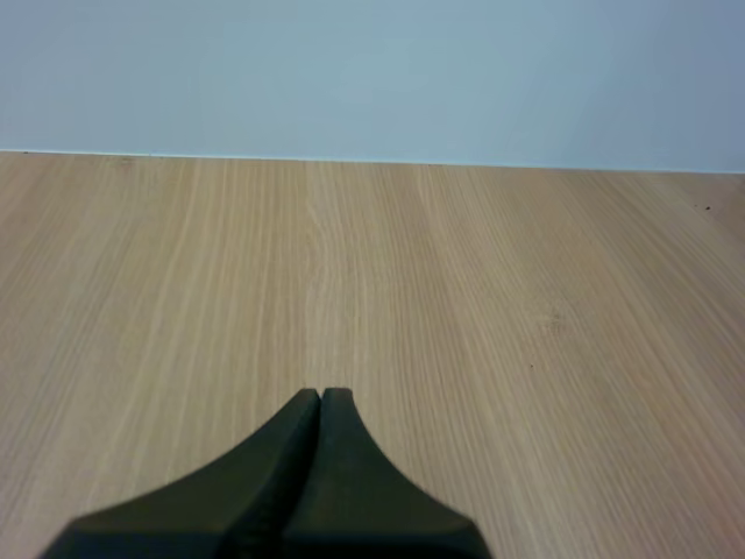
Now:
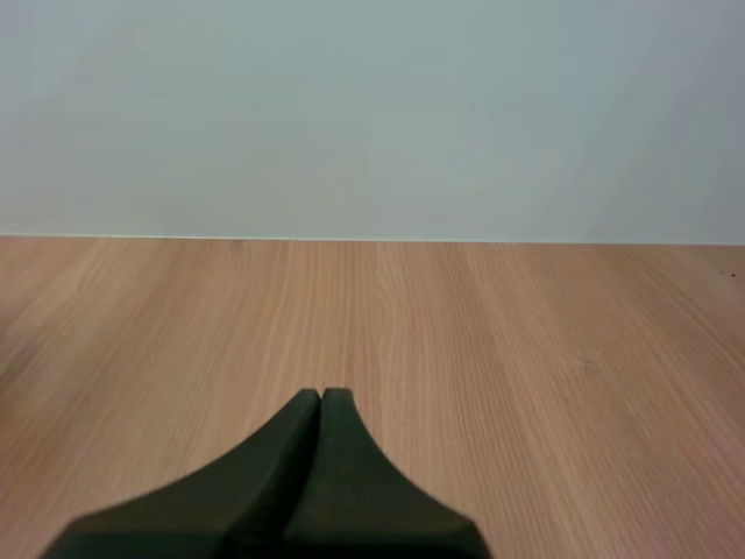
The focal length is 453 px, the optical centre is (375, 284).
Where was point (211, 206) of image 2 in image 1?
[82, 110]
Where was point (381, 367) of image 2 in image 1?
[307, 328]
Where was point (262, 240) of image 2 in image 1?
[160, 158]
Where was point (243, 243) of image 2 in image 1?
[134, 162]
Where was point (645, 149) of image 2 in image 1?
[635, 53]
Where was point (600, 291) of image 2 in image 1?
[568, 227]
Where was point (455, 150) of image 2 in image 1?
[406, 43]
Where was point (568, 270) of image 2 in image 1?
[534, 201]
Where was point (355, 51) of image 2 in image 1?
out of view
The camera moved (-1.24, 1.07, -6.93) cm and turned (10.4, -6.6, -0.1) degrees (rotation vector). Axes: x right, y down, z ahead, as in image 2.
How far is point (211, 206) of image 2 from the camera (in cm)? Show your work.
Same point in image 1: (82, 110)
Lens distortion: small
Without the rotation = (82, 110) rotated by (-10.4, 6.6, 0.1) degrees = (163, 206)
Shift in x = 163 - 211 = -48 px
Pixels from centre = 163 - 375 = -212 px
Depth = (focal length * move right - pixels from centre * move ahead) / shift = (453 * (-1.24) - (-212) * (-6.93)) / (-48) = (-561.72 - 1469.16) / (-48) = -2030.88 / (-48) = 42.3 cm
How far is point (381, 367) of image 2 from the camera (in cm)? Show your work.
Same point in image 1: (307, 328)
Lens distortion: small
Without the rotation = (307, 328) rotated by (-10.4, 6.6, 0.1) degrees = (358, 413)
Shift in y = 413 - 367 = 46 px
Pixels from centre = 413 - 284 = 129 px
Depth = (focal length * move down - pixels from centre * move ahead) / shift = (453 * 1.07 - 129 * (-6.93)) / 46 = (484.71 - (-893.97)) / 46 = 1378.68 / 46 = 30.0 cm
